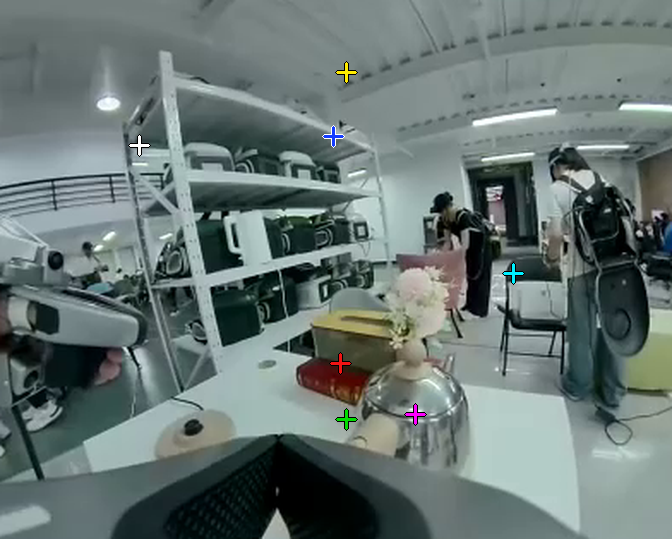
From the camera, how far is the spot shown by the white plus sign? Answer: 120 centimeters
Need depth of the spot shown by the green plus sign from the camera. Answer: 44 centimeters
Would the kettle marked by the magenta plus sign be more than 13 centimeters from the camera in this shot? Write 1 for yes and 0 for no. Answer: 1
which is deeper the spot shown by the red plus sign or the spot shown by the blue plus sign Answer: The spot shown by the blue plus sign
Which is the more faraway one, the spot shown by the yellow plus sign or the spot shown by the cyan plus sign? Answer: The spot shown by the yellow plus sign
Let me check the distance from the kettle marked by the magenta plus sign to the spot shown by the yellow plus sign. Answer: 336 centimeters
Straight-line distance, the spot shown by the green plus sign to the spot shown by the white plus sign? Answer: 173 centimeters
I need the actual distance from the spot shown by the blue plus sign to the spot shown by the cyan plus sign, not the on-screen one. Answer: 171 centimeters
